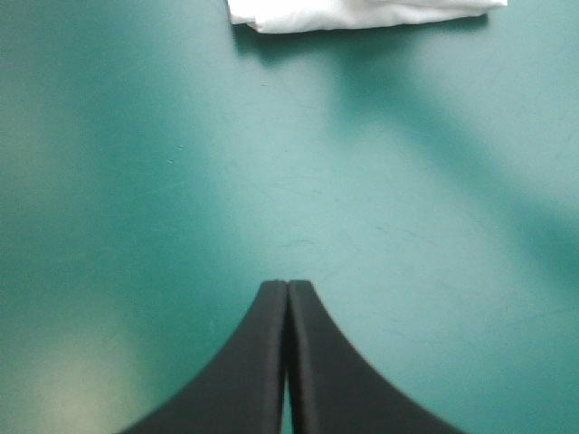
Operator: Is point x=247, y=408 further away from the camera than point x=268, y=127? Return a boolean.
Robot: false
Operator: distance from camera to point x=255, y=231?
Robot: Point x=255, y=231 sits about 0.315 meters away.
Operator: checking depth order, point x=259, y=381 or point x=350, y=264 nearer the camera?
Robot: Point x=259, y=381 is nearer.
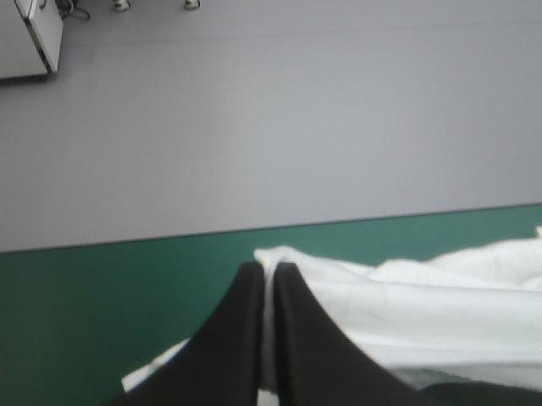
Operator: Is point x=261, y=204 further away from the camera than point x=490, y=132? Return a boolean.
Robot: false
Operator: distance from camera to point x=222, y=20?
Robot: Point x=222, y=20 sits about 0.576 meters away.
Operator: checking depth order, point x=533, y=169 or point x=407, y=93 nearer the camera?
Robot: Point x=533, y=169 is nearer.
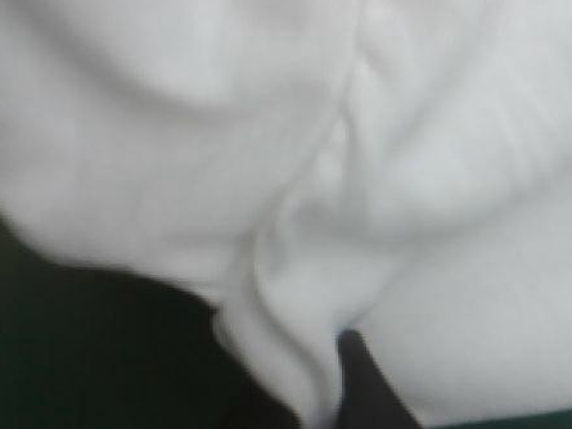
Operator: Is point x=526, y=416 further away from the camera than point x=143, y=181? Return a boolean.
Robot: true
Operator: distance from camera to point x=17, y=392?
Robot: Point x=17, y=392 sits about 0.141 meters away.
